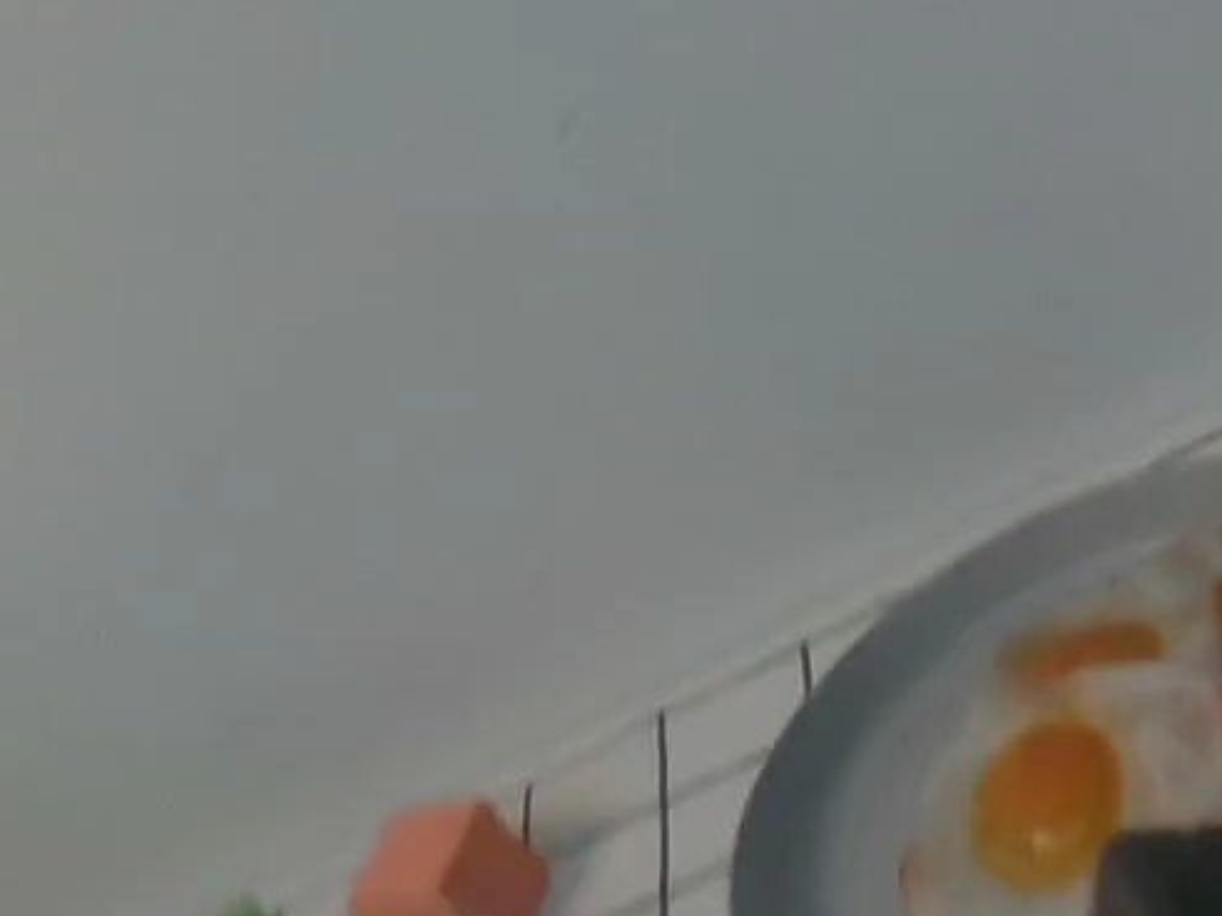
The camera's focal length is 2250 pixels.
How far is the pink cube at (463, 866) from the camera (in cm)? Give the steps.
Physical size ~ 5.1 cm
Opposite edges: (361, 874), (545, 861)
Apparent size = sqrt((545 - 361)**2 + (874 - 861)**2) = 184 px
Depth = focal length * physical size / apparent size = 2250 * 5.1 / 184 = 62.4 cm
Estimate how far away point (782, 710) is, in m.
0.617
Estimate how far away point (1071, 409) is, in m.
0.610
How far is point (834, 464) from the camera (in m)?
0.627
